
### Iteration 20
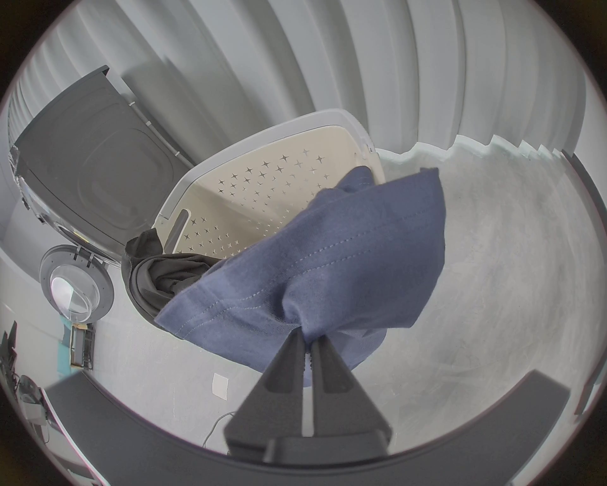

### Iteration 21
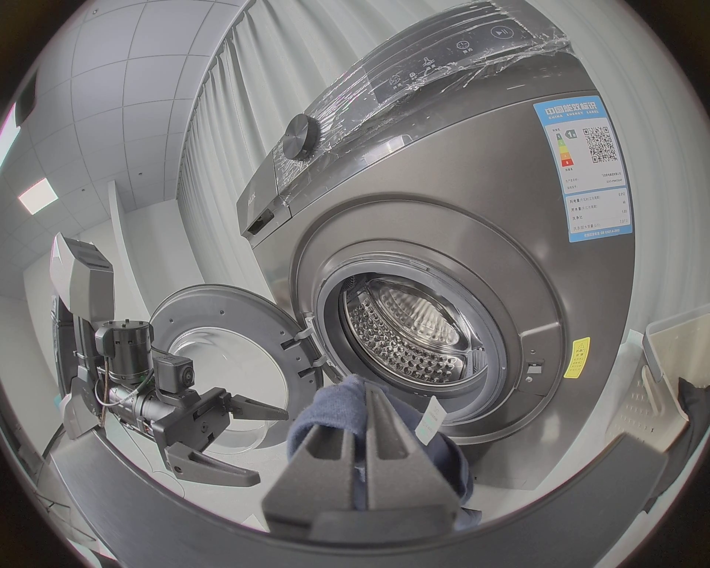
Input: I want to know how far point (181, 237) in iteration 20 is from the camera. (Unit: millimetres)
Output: 306 millimeters.
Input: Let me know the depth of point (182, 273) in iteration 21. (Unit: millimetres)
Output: 2502 millimeters.
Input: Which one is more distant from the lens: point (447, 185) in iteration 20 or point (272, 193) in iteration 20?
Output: Point (447, 185) in iteration 20.
